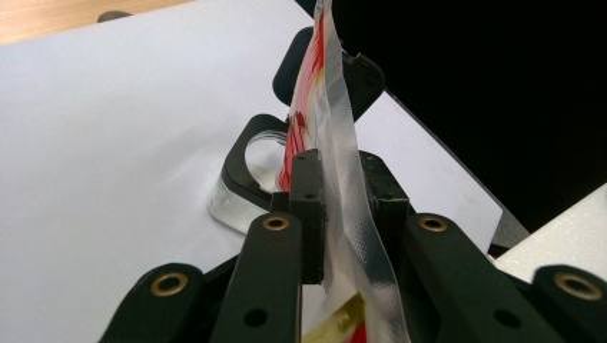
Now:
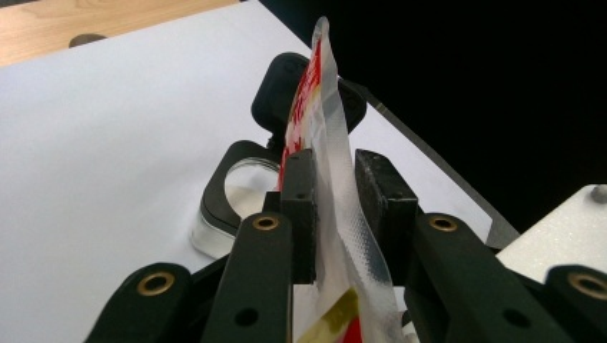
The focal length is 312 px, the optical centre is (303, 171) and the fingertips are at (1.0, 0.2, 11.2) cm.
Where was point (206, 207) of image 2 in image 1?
[228, 174]
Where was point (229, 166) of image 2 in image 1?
[249, 137]
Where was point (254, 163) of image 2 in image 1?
[273, 137]
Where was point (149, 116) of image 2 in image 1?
[172, 90]
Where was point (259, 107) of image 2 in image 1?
[280, 82]
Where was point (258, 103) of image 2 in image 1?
[279, 78]
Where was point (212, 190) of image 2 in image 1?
[233, 159]
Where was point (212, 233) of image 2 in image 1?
[232, 201]
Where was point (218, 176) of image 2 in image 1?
[238, 147]
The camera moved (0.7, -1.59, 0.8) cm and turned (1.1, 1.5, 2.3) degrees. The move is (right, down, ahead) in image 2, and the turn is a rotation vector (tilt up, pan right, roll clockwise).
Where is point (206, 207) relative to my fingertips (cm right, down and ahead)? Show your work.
In image 1: (228, 174)
Lens distortion: small
Corrected for the turn = (228, 174) rotated by (-1.1, -1.5, -2.3) degrees = (220, 183)
Disparity in y = 183 - 207 = -24 px
Pixels from centre = 183 - 171 = 12 px
Depth = (focal length * move down - pixels from centre * move ahead) / disparity = (312 * (-1.59) - 12 * 0.8) / (-24) = (-496.08 - 9.6) / (-24) = -505.68 / (-24) = 21.1 cm
Right of the camera = (x - centre x) * depth / focal length = (206 - 303) * 21.1 / 312 = -6.6 cm
Down from the camera = (y - centre y) * depth / focal length = (207 - 171) * 21.1 / 312 = 2.4 cm
From the fingertips = (right, down, depth) - fingertips = (-6.6, 2.4, 21.1) - (1.0, 0.2, 11.2) = (-7.6, 2.2, 9.9) cm
If I closed now, would that point be between the fingertips? no
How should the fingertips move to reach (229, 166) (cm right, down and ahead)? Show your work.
In image 1: (249, 137)
Lens distortion: small
Corrected for the turn = (249, 137) rotated by (-1.1, -1.5, -2.3) degrees = (239, 145)
Disparity in y = 145 - 166 = -21 px
Pixels from centre = 145 - 171 = -26 px
Depth = (focal length * move down - pixels from centre * move ahead) / disparity = (312 * (-1.59) - (-26) * 0.8) / (-21) = (-496.08 - (-20.8)) / (-21) = -475.28 / (-21) = 22.6 cm
Right of the camera = (x - centre x) * depth / focal length = (229 - 303) * 22.6 / 312 = -5.4 cm
Down from the camera = (y - centre y) * depth / focal length = (166 - 171) * 22.6 / 312 = -0.4 cm
From the fingertips = (right, down, depth) - fingertips = (-5.4, -0.4, 22.6) - (1.0, 0.2, 11.2) = (-6.4, -0.6, 11.4) cm
If I closed now, would that point be between the fingertips? no
